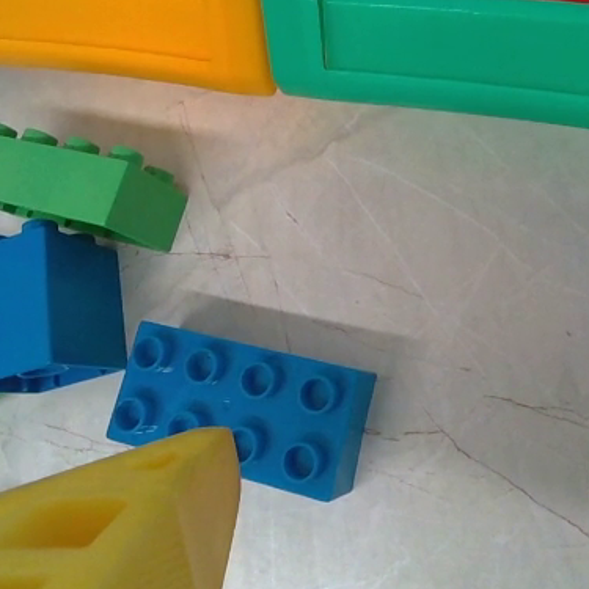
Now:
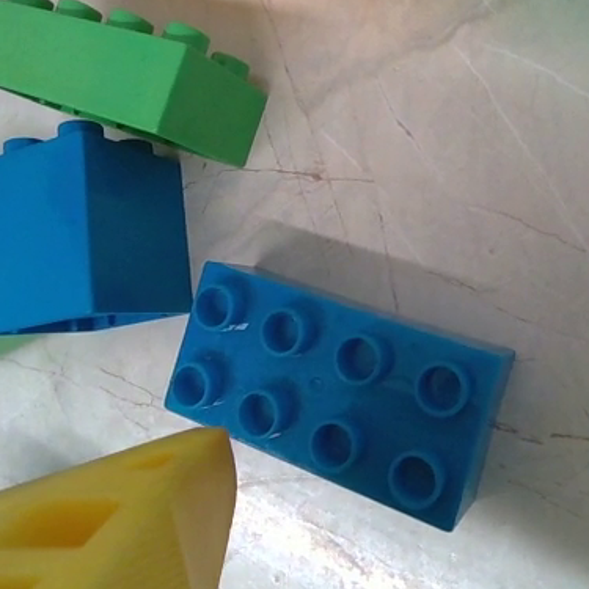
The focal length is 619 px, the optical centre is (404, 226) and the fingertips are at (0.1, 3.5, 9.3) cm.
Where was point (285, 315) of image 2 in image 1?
[203, 353]
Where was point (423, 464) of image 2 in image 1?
[305, 451]
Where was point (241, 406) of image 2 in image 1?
[169, 426]
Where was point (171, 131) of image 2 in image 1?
[116, 224]
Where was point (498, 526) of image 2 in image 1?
[370, 507]
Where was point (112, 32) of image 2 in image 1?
[67, 153]
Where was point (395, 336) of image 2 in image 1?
[284, 362]
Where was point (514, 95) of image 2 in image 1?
[369, 189]
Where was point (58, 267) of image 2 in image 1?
[22, 330]
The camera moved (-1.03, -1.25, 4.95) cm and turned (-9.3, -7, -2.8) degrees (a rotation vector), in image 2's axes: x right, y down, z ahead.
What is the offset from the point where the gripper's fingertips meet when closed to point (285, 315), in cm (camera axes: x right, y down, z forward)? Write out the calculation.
Match in image 1: (203, 353)
Lens distortion: small
Corrected for the turn = (203, 353) rotated by (9.3, 7, 2.8) degrees = (284, 241)
Parallax in y = 241 - 315 = -74 px
Pixels from centre = 241 - 226 = 15 px
Depth = (focal length * move down - pixels from centre * move ahead) / parallax = (619 * (-1.25) - 15 * 4.95) / (-74) = (-773.75 - 74.25) / (-74) = -848 / (-74) = 11.5 cm
Right of the camera = (x - centre x) * depth / focal length = (285 - 404) * 11.5 / 619 = -2.2 cm
Down from the camera = (y - centre y) * depth / focal length = (315 - 226) * 11.5 / 619 = 1.7 cm
Offset = (right, down, depth) - fingertips = (-2.2, 1.7, 11.5) - (0.1, 3.5, 9.3) = (-2.3, -1.8, 2.2) cm
Between the fingers? no
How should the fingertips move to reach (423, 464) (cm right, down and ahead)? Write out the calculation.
Match in image 1: (305, 451)
Lens distortion: small
Corrected for the turn = (305, 451) rotated by (9.3, 7, 2.8) degrees = (376, 338)
Parallax in y = 338 - 464 = -126 px
Pixels from centre = 338 - 226 = 112 px
Depth = (focal length * move down - pixels from centre * move ahead) / parallax = (619 * (-1.25) - 112 * 4.95) / (-126) = (-773.75 - 554.4) / (-126) = -1328.15 / (-126) = 10.5 cm
Right of the camera = (x - centre x) * depth / focal length = (423 - 404) * 10.5 / 619 = 0.3 cm
Down from the camera = (y - centre y) * depth / focal length = (464 - 226) * 10.5 / 619 = 4.0 cm
Offset = (right, down, depth) - fingertips = (0.3, 4.0, 10.5) - (0.1, 3.5, 9.3) = (0.2, 0.5, 1.2) cm
Between the fingers? maybe
